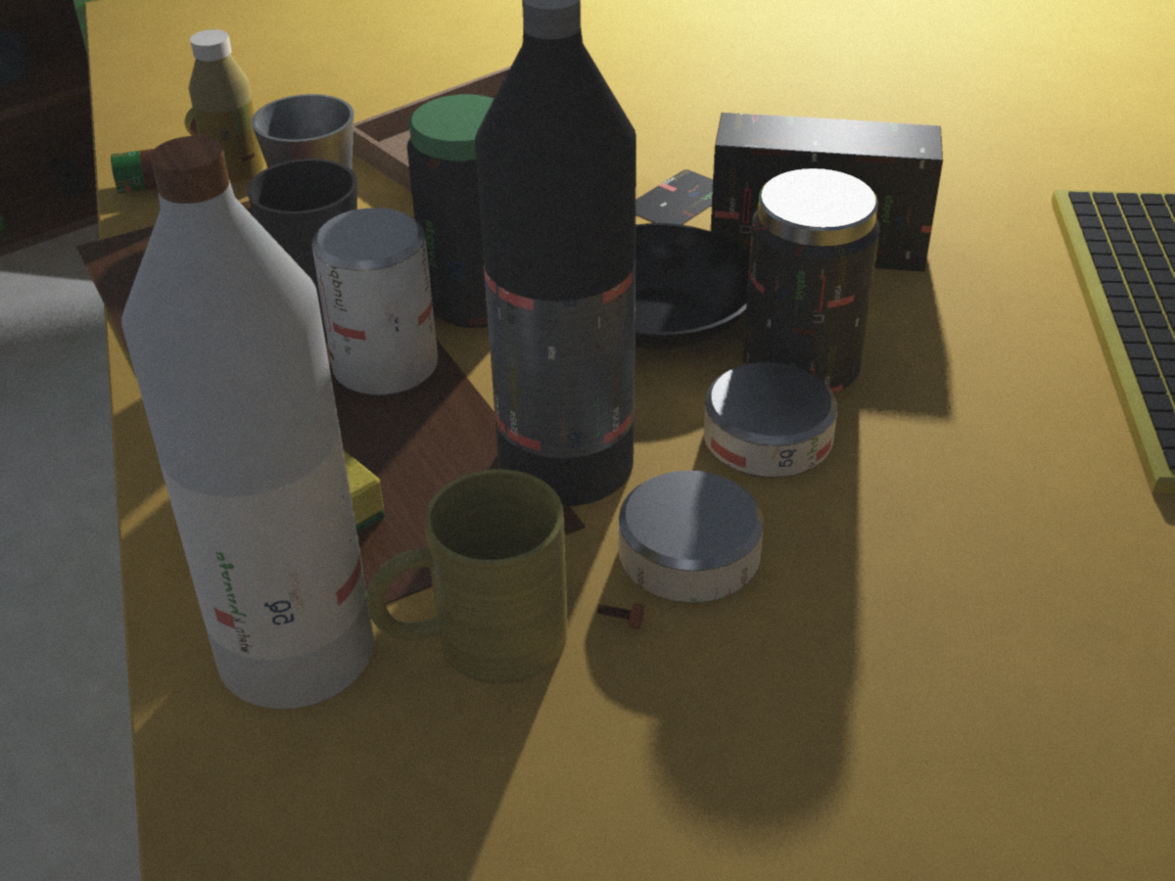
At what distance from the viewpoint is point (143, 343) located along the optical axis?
2.015 feet

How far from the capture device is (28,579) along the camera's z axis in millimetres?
1702

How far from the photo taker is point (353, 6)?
148.2 cm

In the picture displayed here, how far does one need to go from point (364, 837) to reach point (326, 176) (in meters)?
0.502

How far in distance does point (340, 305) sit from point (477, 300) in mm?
122

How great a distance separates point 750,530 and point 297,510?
0.271m

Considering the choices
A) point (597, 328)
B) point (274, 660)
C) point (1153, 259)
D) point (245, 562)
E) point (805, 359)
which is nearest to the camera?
point (245, 562)

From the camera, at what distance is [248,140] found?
3.790 ft

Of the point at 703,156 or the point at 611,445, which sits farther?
the point at 703,156

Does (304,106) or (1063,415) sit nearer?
(1063,415)

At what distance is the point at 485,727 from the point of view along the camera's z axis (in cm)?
74.7

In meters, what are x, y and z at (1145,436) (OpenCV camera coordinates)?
(0.359, -0.003, 0.902)

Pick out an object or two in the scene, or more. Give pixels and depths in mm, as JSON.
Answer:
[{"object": "bottle", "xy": [224, 107], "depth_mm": 1127}]

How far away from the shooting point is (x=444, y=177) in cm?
94.5

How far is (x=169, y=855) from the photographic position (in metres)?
0.690

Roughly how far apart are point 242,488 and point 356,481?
0.196 meters

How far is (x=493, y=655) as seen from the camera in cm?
75.5

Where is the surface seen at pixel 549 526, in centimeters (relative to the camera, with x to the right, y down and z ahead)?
(-2.1, 4.7, 76.9)
